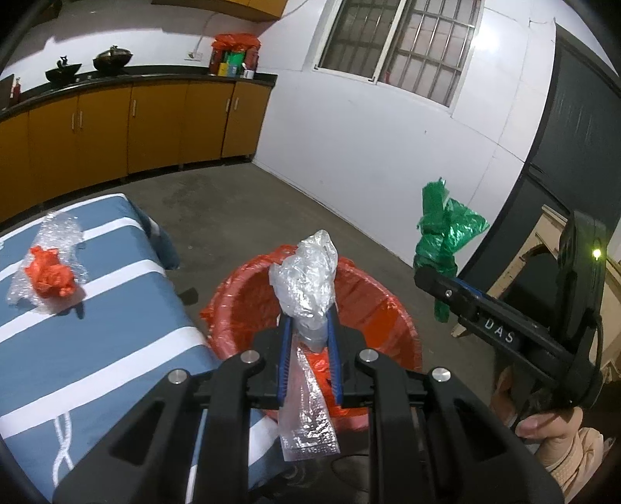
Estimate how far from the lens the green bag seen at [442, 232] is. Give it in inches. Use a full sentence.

In camera coordinates, the green bag seen at [442, 232] has a depth of 6.5 inches.

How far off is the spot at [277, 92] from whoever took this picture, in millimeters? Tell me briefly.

The spot at [277, 92] is at a depth of 1689 millimeters.

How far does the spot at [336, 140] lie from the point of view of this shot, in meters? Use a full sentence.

The spot at [336, 140] has a depth from the camera of 1.529 meters.

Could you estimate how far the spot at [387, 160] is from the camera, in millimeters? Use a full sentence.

The z-distance from the camera to the spot at [387, 160] is 1352 millimeters.

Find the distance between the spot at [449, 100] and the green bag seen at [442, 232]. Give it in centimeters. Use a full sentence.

The real-world distance between the spot at [449, 100] and the green bag seen at [442, 232] is approximately 158.1 centimeters.

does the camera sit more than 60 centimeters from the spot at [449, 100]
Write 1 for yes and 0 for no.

1

